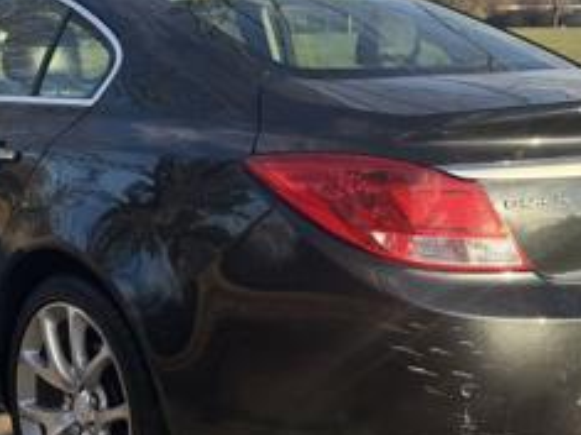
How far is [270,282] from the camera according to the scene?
9.18ft

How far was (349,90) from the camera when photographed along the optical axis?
3059mm

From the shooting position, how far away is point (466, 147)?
280 centimetres

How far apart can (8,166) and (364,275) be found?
1339 millimetres

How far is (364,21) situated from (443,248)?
1.32 m

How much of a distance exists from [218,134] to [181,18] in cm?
59

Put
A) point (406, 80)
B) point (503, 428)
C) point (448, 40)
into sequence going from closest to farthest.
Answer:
point (503, 428) → point (406, 80) → point (448, 40)

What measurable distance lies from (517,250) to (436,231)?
0.67 ft

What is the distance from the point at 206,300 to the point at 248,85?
57cm

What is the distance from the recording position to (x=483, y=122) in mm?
2840

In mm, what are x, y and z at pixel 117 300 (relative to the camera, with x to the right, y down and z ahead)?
(-441, 211, 3120)

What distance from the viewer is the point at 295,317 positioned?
2782mm

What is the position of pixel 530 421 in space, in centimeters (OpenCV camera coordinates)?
(52, 44, 274)

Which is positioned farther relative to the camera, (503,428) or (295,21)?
(295,21)

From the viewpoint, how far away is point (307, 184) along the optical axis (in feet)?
9.16

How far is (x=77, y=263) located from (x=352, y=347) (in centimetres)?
90

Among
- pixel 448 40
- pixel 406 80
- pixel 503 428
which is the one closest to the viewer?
pixel 503 428

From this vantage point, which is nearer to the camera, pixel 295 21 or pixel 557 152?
pixel 557 152

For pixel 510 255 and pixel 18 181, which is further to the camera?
pixel 18 181

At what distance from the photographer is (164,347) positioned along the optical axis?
3.00 meters

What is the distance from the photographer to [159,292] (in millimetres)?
3004

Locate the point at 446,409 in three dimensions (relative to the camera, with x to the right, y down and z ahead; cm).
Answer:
(33, 41, 270)

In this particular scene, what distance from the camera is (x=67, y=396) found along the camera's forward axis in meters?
3.40
